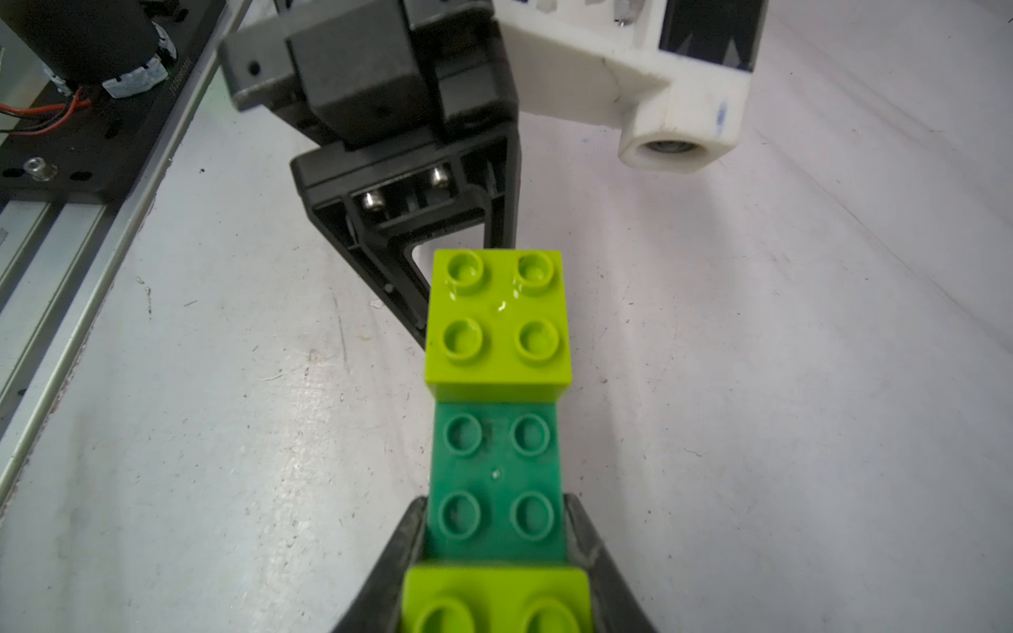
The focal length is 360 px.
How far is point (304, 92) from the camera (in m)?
0.085
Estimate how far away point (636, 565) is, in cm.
14.7
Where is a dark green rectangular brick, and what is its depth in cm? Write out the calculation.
Pixel: (494, 442)
Endpoints: (430, 480), (560, 483)
Size in pixels = √((560 - 430)² + (483 - 480)²) = 130 px
Real size ≈ 2.9 cm
Distance = focal length × real size / size in pixels = 360 × 2.9 / 130 = 8.0 cm
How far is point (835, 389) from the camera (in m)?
0.186
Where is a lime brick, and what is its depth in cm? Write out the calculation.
Pixel: (497, 333)
Endpoints: (427, 325), (567, 326)
Size in pixels = √((567 - 427)² + (326 - 325)²) = 140 px
Real size ≈ 3.2 cm
Distance = focal length × real size / size in pixels = 360 × 3.2 / 140 = 8.2 cm
